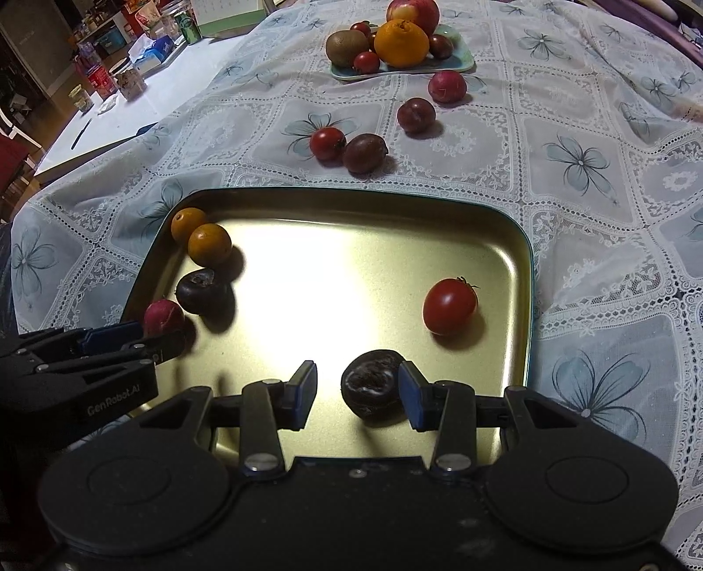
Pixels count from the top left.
Compare the depth of the red tomato @ x=447, y=305 and the kiwi @ x=346, y=48. Which is farther? The kiwi
nearer the camera? point x=333, y=84 or the plum @ x=415, y=114 The plum @ x=415, y=114
The plum @ x=415, y=114 from the red tomato @ x=447, y=305, distance (metres)? Around 0.190 m
Tell me if point x=453, y=319 is nearer to the camera than 0.4 m. Yes
Kindly provide the distance between the dark round fruit @ x=202, y=291 and the small tomato @ x=326, y=143. Measure in metres. Around 0.174 m
Does the small tomato @ x=326, y=143 fall at a range of less than 0.1 m from the camera? No
